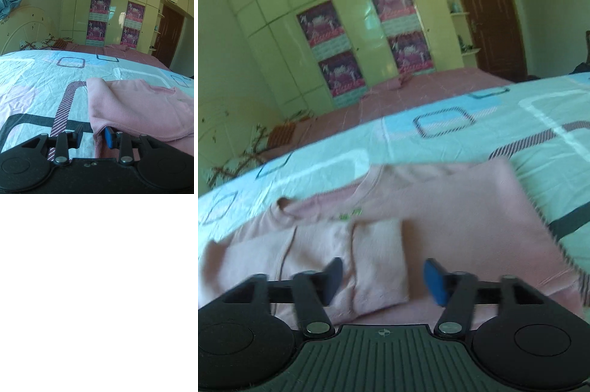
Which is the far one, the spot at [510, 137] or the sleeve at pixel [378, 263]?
the spot at [510, 137]
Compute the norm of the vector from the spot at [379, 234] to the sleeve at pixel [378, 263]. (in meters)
0.037 metres
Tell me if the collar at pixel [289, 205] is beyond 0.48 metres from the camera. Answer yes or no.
no
